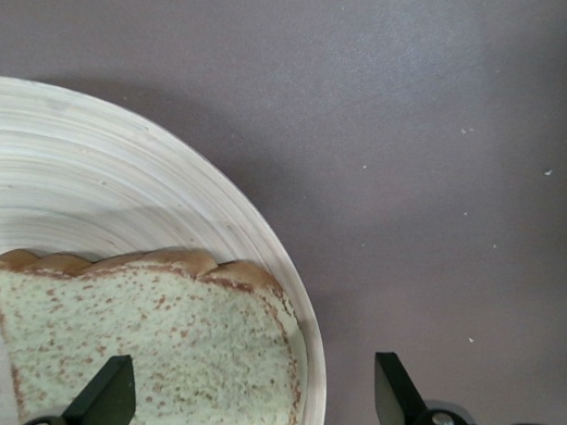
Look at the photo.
Question: Check whether the point at [510, 365] lies at a greater depth than the point at [126, 102].
Answer: yes

Question: Give the 3D distance separating the point at [506, 396] and the point at [384, 360]. No need to be exact.
Answer: roughly 6 inches

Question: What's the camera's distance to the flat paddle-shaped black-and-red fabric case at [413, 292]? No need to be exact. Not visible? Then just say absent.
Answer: absent

Question: What's the depth of the bread at [149, 338] in this frame? No need to be exact. Not visible? Then just say absent.
Answer: Looks like 8 inches.

